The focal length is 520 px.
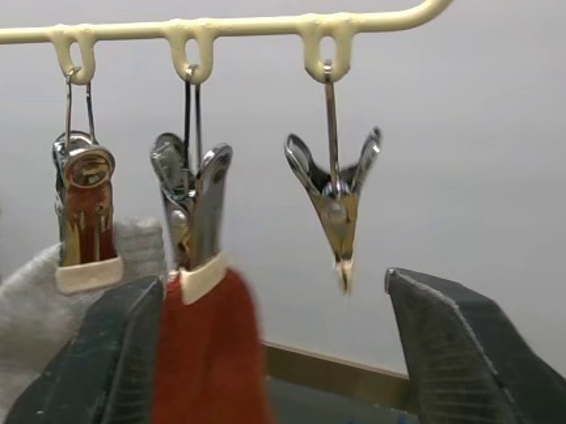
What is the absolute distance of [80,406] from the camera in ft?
0.199

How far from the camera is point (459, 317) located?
0.080 meters

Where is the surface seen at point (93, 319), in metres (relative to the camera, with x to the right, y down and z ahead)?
(-0.030, 0.017, 0.077)

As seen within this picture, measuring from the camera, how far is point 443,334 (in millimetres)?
83

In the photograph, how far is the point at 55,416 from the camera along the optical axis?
5.9 cm

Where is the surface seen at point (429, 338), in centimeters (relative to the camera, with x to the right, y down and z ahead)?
(2.4, 2.1, 8.8)

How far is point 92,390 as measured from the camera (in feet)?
0.206

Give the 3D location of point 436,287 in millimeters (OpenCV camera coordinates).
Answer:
(27, 13, 92)

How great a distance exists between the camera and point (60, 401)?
0.201 feet

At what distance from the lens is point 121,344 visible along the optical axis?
0.071 metres

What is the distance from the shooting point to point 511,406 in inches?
2.59

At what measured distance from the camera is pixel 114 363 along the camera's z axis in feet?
0.223
